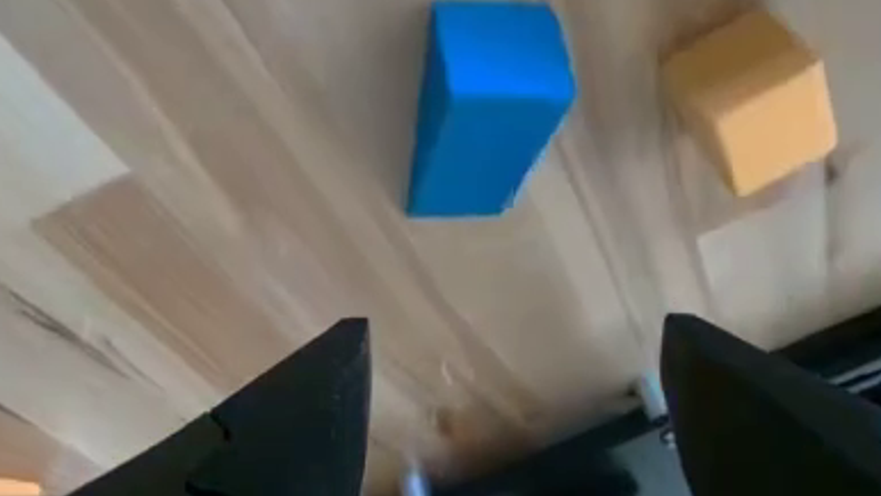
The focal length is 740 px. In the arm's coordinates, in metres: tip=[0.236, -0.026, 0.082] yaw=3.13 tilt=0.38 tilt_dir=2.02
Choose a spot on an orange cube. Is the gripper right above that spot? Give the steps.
Orange cube: pixel (749, 104)
Going straight down, the gripper lands at: (441, 95)
Error right in the picture: about 0.073 m
Error up in the picture: about -0.007 m
Picture right, in the arm's axes = (cos(yaw), sin(yaw)) = (cos(3.13), sin(3.13)) = (-1.000, 0.012)
Picture up, in the arm's axes = (-sin(yaw), cos(yaw)) = (-0.012, -1.000)
Move = error right * picture right + error up * picture up = 0.073 * (-1.000, 0.012) + (-0.007) * (-0.012, -1.000) = (-0.073, 0.008) m
New position = tip + move = (0.236, -0.026) + (-0.073, 0.008) = (0.163, -0.018) m
Distance to move = sqrt((-0.073)^2 + 0.008^2) = 0.073 m
Lined up (within 0.02 m)? 0.073 >= 0.02, so no
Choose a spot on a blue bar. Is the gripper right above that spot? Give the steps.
Blue bar: pixel (487, 104)
Going straight down, the gripper lands at: (441, 95)
Error right in the picture: about 0.010 m
Error up in the picture: about -0.002 m
Picture right, in the arm's axes = (cos(yaw), sin(yaw)) = (cos(3.13), sin(3.13)) = (-1.000, 0.012)
Picture up, in the arm's axes = (-sin(yaw), cos(yaw)) = (-0.012, -1.000)
Move = error right * picture right + error up * picture up = 0.010 * (-1.000, 0.012) + (-0.002) * (-0.012, -1.000) = (-0.010, 0.002) m
New position = tip + move = (0.236, -0.026) + (-0.010, 0.002) = (0.226, -0.024) m
Distance to move = sqrt((-0.010)^2 + 0.002^2) = 0.010 m
Lined up (within 0.02 m)? 0.010 < 0.02, so yes
